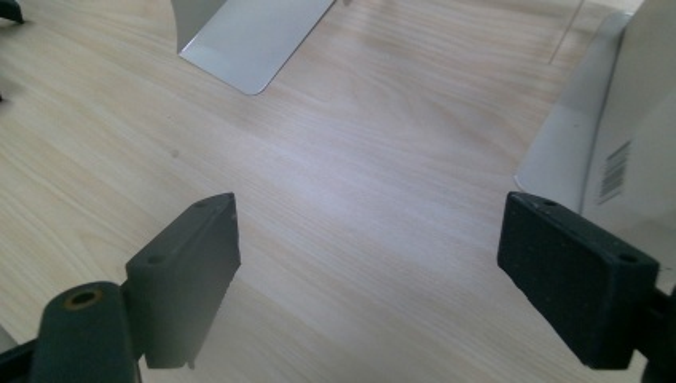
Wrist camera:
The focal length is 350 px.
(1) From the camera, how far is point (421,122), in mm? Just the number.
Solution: 214
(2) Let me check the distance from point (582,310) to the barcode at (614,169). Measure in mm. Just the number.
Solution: 121
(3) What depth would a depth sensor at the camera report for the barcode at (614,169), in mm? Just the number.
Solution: 157
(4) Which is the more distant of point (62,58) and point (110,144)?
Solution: point (62,58)
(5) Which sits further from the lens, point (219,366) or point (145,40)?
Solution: point (145,40)
